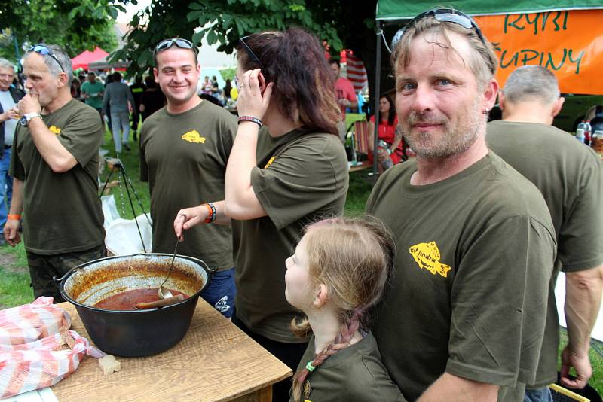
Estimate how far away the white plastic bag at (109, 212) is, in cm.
409.8
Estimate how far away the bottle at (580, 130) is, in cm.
437.1
